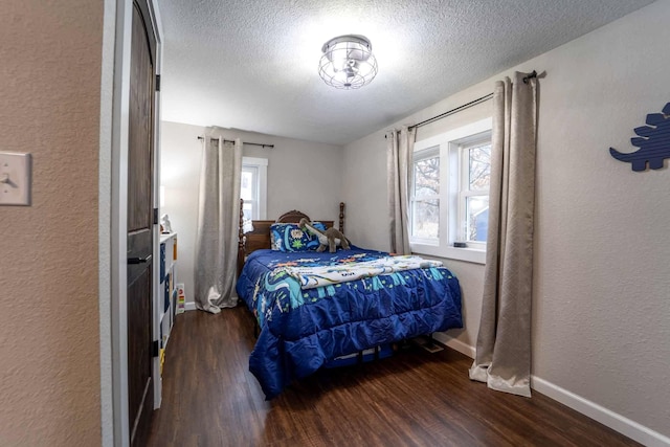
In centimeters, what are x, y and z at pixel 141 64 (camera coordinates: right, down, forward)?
(-81, -67, 116)

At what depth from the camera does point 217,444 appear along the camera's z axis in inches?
54.4

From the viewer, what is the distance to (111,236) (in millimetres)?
705

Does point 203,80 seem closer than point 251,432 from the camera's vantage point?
No

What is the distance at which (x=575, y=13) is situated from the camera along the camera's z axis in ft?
4.94

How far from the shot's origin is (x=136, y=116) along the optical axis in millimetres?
1064

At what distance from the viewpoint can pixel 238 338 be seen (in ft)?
8.50

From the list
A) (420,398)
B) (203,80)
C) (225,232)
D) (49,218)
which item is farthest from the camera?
(225,232)

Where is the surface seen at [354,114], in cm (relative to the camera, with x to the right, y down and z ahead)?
(21, -119, 300)

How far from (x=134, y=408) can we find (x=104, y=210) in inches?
35.1

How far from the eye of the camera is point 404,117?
10.1ft

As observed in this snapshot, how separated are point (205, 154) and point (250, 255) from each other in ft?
4.41

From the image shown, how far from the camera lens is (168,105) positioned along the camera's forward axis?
283 centimetres

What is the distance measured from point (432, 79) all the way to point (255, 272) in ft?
7.60

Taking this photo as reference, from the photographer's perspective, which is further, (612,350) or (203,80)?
(203,80)

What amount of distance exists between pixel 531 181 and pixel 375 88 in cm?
143

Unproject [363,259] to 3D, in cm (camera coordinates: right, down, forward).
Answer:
(28, 35, 272)

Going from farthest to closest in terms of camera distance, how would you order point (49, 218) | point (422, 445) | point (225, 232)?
point (225, 232) → point (422, 445) → point (49, 218)

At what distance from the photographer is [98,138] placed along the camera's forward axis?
2.16 ft

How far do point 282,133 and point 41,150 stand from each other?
128 inches

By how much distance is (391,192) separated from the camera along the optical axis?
10.0 feet

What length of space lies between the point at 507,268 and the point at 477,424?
972 mm

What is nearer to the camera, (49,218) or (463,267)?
(49,218)
